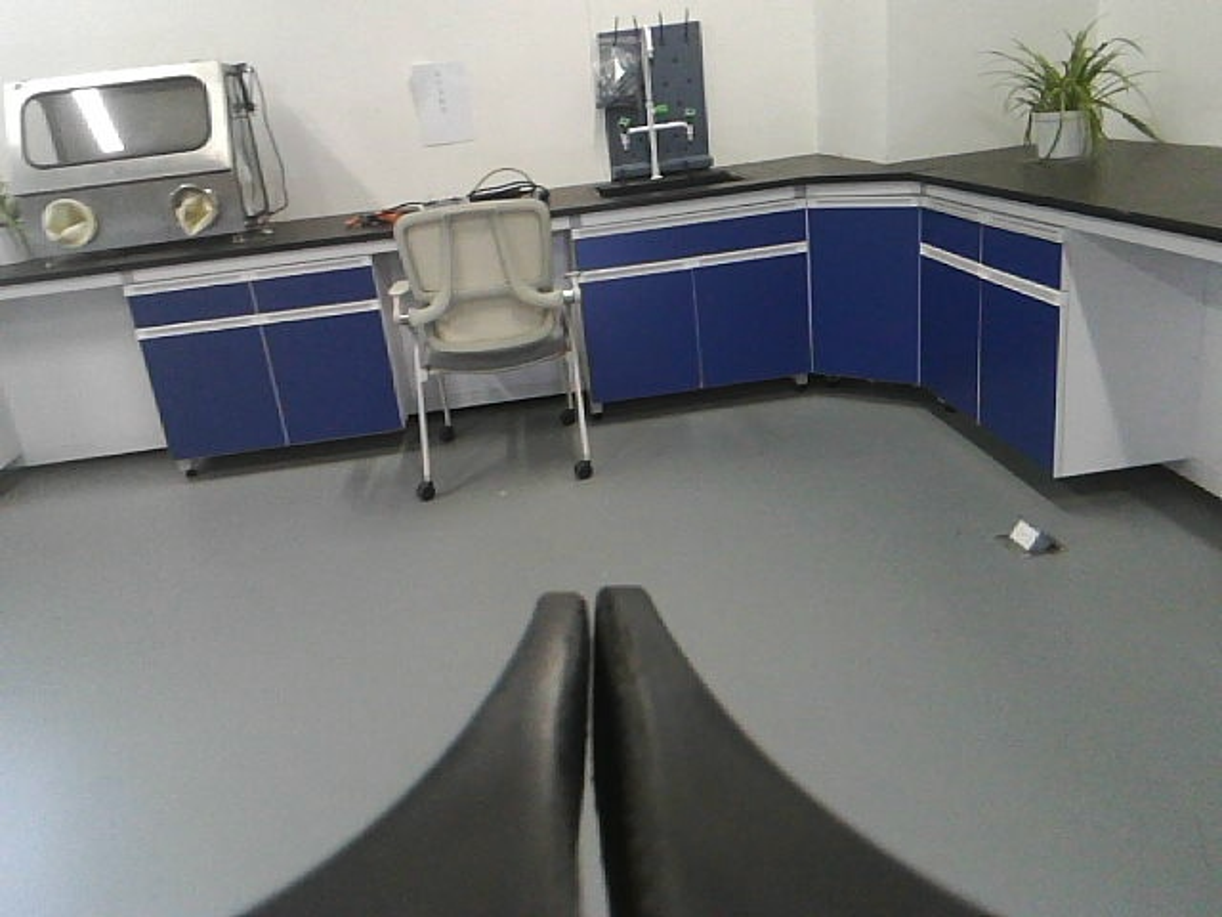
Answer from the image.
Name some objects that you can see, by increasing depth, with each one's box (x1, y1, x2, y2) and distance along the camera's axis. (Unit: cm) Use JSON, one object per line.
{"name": "blue cabinet", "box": [920, 210, 1062, 470], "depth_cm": 236.3}
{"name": "white office chair", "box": [390, 199, 592, 501], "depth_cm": 261.0}
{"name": "potted green plant", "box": [991, 23, 1159, 159], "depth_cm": 266.9}
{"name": "blue cabinet", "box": [808, 206, 920, 384], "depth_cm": 289.1}
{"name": "blue cabinet", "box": [126, 260, 401, 460], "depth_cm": 303.0}
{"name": "blue cabinet", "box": [575, 206, 811, 403], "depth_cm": 305.0}
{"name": "black cable", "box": [225, 65, 269, 220], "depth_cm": 322.6}
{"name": "black cable", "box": [466, 166, 550, 203], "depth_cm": 325.0}
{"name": "white paper sheet", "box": [411, 63, 475, 145], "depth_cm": 347.2}

